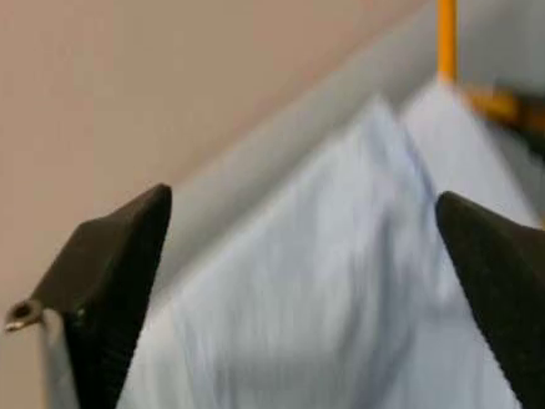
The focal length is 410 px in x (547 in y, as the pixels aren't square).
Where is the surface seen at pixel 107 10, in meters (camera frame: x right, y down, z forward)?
(-0.226, -0.200, 0.555)

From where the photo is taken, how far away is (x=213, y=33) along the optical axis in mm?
611

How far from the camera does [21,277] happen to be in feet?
1.90

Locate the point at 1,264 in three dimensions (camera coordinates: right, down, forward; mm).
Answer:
(-384, 65, 566)

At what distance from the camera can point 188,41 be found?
1.974 ft

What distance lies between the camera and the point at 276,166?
654 mm

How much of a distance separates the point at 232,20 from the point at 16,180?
352 millimetres

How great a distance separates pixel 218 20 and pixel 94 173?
0.25 m

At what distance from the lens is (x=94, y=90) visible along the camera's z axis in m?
0.57

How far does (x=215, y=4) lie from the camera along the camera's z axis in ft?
1.98

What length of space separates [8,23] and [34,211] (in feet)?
0.62

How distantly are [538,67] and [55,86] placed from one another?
2.512 feet

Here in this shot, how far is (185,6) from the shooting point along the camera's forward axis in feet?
1.94

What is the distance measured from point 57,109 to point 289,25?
0.36 metres

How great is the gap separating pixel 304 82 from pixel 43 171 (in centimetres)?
41.0

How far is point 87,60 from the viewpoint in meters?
0.56

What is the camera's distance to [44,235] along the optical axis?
1.896 ft

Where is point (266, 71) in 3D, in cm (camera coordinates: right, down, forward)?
(-1.0, -15.9, 65.0)
